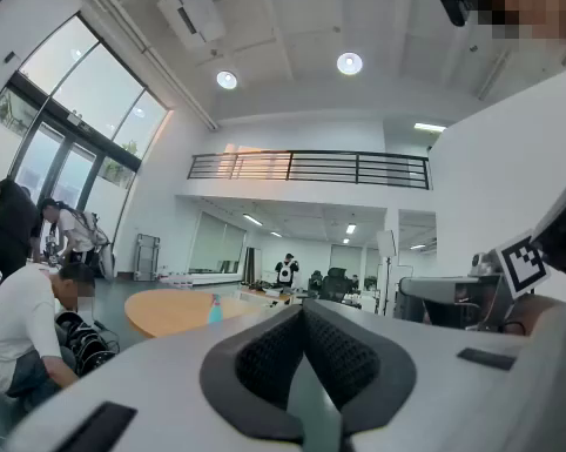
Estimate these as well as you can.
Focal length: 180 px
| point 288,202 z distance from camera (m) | 3.56 |
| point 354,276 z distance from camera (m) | 6.96 |
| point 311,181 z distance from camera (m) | 3.41 |
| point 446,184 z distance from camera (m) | 2.22 |
